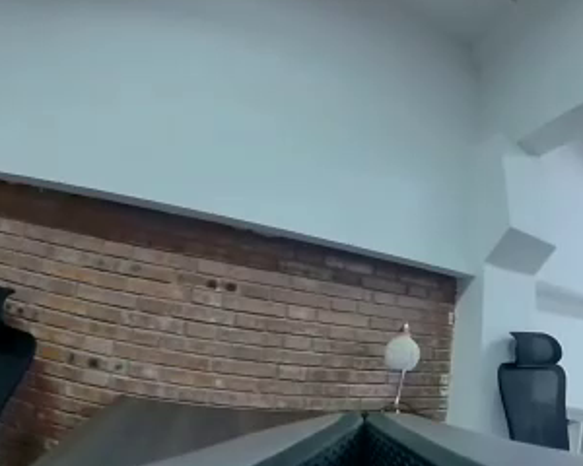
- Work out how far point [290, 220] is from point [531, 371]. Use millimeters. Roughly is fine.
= 1196
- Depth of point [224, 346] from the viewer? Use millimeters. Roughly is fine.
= 1038
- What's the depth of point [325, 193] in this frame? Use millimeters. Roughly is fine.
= 1122
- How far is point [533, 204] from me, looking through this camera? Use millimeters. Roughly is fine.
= 1099
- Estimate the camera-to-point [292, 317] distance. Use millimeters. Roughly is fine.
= 1110
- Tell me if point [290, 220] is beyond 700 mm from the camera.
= Yep.
